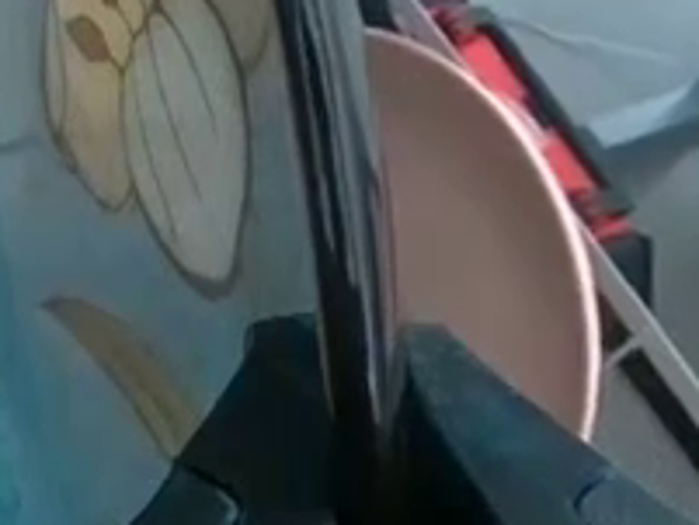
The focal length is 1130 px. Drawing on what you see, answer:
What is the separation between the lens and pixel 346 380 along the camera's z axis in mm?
83

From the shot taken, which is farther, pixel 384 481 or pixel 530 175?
pixel 530 175

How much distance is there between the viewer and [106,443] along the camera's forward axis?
154 mm

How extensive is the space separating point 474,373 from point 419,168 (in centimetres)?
26.1

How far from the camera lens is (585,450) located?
3.13 inches

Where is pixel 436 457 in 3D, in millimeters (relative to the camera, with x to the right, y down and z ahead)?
(6, 14, 82)

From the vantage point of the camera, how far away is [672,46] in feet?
7.685

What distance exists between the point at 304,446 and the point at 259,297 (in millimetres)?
36

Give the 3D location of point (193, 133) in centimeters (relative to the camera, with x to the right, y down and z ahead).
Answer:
(-1.7, -1.4, 12.1)

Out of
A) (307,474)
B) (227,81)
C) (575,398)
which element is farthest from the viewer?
(575,398)

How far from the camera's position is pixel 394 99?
35.4cm

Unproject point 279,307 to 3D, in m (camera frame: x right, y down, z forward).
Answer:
(-0.007, 0.004, 0.109)

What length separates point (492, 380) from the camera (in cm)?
9.3

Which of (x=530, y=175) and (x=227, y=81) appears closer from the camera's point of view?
(x=227, y=81)

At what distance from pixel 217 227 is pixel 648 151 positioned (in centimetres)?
209.9

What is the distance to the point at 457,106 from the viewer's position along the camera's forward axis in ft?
1.119

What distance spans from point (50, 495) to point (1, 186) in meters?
0.047

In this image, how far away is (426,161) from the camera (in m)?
0.350

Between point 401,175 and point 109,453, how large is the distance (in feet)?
0.703

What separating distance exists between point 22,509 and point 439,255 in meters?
0.191

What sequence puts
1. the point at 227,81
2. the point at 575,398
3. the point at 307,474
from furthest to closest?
the point at 575,398
the point at 227,81
the point at 307,474

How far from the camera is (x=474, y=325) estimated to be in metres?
0.343

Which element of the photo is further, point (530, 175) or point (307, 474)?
point (530, 175)
